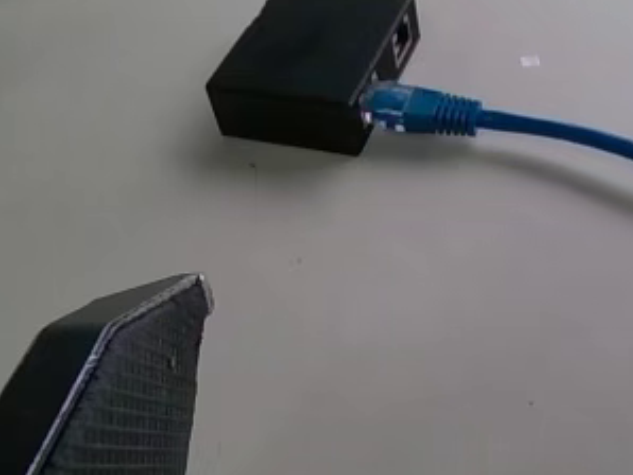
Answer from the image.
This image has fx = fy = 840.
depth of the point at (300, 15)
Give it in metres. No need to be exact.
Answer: 0.26 m.
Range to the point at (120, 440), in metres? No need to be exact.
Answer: 0.08 m.
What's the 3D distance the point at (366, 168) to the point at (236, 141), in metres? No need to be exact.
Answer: 0.04 m.
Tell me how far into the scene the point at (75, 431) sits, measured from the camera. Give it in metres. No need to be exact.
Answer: 0.07 m.
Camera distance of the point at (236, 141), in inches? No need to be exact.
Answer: 10 in.
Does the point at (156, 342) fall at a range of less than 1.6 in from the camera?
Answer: No.
